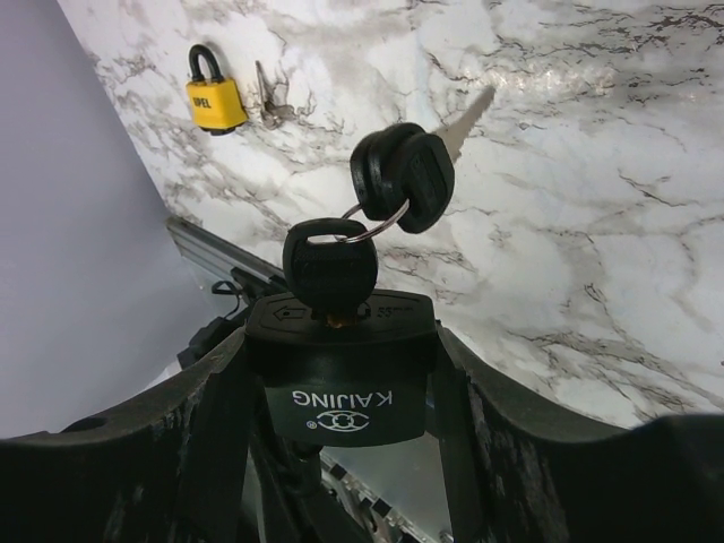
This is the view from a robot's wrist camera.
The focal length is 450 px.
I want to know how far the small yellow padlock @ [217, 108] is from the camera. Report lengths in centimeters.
35.9 centimeters.
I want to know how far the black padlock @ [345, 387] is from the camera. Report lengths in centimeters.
13.2 centimeters.
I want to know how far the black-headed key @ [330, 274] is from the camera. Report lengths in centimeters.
12.6 centimeters.
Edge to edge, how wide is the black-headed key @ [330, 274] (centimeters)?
2.6 centimeters.
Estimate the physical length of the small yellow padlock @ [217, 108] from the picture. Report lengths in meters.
0.072 meters.
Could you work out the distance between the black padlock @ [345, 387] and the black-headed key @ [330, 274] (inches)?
1.3 inches.
